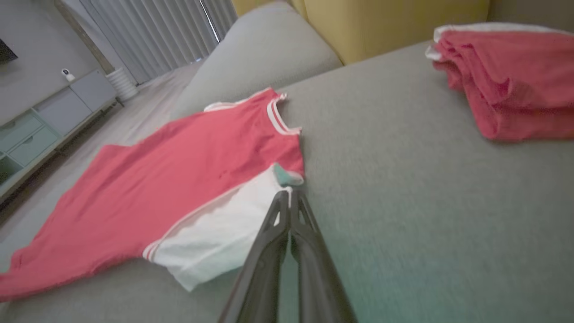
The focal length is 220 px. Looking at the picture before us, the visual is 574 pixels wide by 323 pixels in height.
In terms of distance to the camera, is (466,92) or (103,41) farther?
(103,41)

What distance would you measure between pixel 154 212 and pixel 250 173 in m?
0.123

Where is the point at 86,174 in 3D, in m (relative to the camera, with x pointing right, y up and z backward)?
(-0.368, 0.010, -0.394)

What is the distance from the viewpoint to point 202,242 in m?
0.161

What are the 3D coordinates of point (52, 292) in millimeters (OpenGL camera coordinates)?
(-269, -130, -237)

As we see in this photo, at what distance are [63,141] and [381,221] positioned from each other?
2.849m

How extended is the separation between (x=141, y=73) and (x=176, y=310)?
438.3 centimetres

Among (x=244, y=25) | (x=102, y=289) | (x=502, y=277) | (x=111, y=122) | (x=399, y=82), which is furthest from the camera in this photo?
(x=111, y=122)

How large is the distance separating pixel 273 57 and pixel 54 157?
2593mm

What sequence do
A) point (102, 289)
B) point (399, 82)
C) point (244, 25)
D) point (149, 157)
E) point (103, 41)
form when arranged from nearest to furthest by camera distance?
1. point (102, 289)
2. point (399, 82)
3. point (149, 157)
4. point (244, 25)
5. point (103, 41)

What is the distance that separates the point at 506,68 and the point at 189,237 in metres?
0.292

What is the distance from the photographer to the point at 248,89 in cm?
61.0

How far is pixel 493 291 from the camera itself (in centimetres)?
12.2

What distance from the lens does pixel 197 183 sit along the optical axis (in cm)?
26.2

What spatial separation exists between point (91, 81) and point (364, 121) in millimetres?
3291

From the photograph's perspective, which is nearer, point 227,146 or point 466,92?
point 466,92

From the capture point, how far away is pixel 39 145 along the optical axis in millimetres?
1768

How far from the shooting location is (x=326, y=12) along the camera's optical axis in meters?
0.687

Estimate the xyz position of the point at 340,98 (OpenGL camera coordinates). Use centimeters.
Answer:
(7.3, 11.3, -30.4)

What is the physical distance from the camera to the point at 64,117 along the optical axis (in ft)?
6.634

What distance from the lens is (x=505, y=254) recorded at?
13.1cm

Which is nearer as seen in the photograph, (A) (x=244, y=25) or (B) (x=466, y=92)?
(B) (x=466, y=92)

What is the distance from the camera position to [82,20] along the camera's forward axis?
273.3cm
